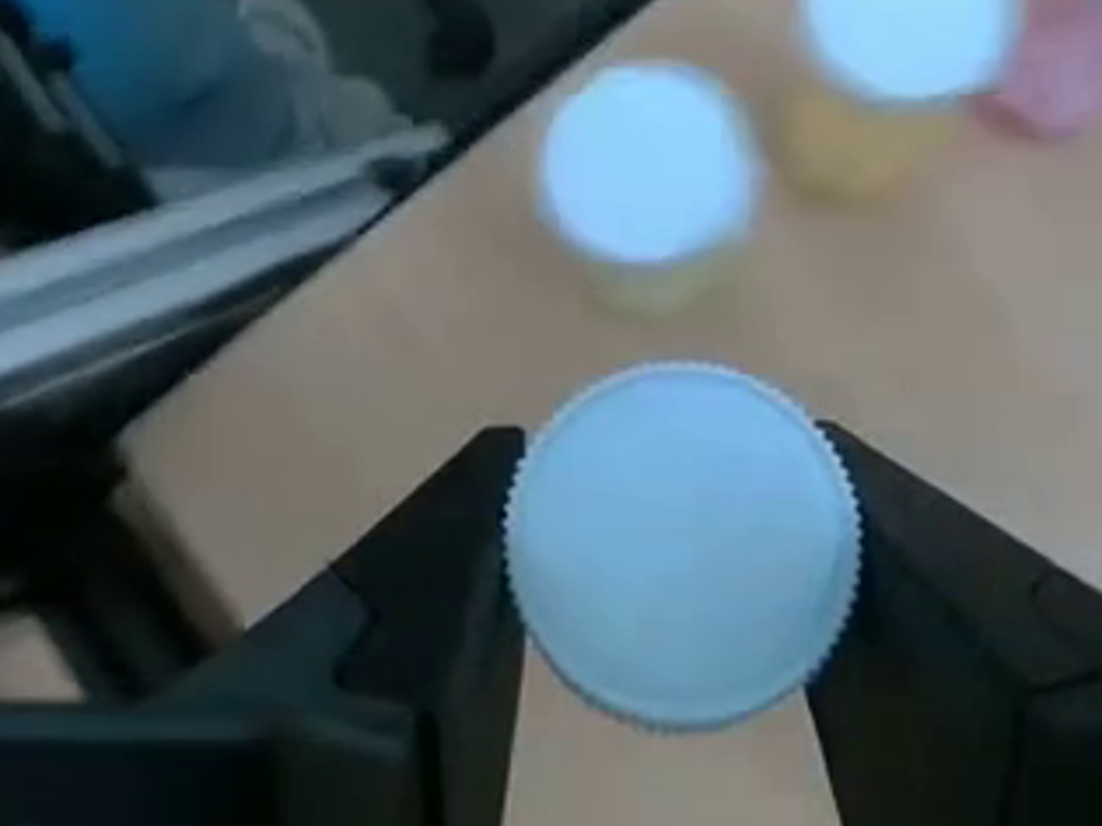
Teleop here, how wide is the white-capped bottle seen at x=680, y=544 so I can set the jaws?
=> Somewhere near 1.0 inches.
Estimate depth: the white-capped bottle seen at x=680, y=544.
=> It's roughly 3.2 inches from the lens.
